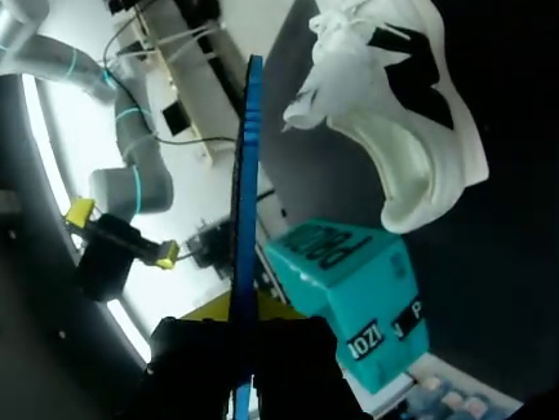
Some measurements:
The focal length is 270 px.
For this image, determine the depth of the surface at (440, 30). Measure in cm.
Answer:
The surface at (440, 30) appears at a camera distance of 17.3 cm.
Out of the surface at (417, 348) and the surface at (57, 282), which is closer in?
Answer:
When the surface at (417, 348) and the surface at (57, 282) are compared by distance to the camera, the closer is the surface at (417, 348).
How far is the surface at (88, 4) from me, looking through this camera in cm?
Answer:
In this image, the depth of the surface at (88, 4) is roughly 243.4 cm.
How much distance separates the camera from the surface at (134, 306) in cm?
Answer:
The estimated depth of the surface at (134, 306) from the camera is 295.4 cm.
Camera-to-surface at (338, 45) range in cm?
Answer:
The surface at (338, 45) appears at a camera distance of 19.2 cm.
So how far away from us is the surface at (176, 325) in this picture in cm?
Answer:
In camera coordinates, the surface at (176, 325) has a depth of 7.3 cm.
